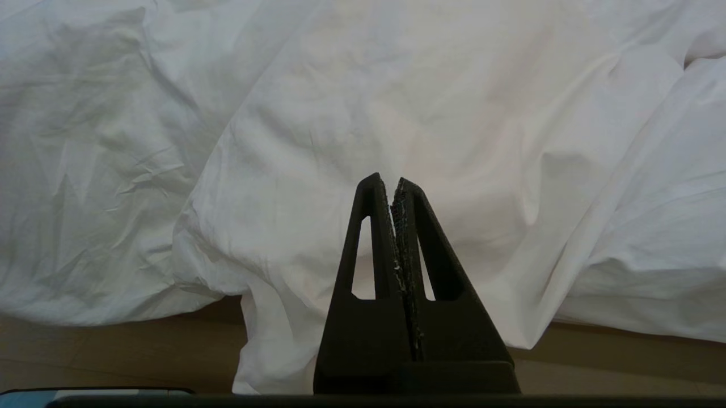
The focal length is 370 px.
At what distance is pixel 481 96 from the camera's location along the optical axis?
0.224m

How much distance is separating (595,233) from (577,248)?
1.5 centimetres

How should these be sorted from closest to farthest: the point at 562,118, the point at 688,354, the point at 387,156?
the point at 387,156
the point at 562,118
the point at 688,354

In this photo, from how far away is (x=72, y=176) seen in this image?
13.99 inches

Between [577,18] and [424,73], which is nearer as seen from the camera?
[424,73]

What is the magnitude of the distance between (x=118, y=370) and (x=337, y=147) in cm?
76.5

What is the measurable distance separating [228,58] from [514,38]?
20.9cm

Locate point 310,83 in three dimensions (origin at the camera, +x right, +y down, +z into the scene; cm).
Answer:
(-3.5, -7.8, 23.7)

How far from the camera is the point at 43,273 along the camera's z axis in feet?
1.290

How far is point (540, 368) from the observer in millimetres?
709

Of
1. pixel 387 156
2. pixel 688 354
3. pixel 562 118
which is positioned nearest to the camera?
pixel 387 156

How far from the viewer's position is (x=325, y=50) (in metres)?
0.239

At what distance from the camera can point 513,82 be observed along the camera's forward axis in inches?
9.53

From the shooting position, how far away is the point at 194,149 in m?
0.323

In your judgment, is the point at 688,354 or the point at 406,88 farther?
the point at 688,354

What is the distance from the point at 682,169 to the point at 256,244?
0.862ft

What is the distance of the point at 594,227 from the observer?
239mm

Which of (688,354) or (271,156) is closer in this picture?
(271,156)

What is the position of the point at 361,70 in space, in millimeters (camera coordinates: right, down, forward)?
(-2, -83, 229)

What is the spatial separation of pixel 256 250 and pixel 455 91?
149mm

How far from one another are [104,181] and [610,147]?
440 millimetres

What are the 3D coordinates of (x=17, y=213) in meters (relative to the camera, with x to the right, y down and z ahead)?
(-0.345, 0.009, 0.364)

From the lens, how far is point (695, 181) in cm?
21.9
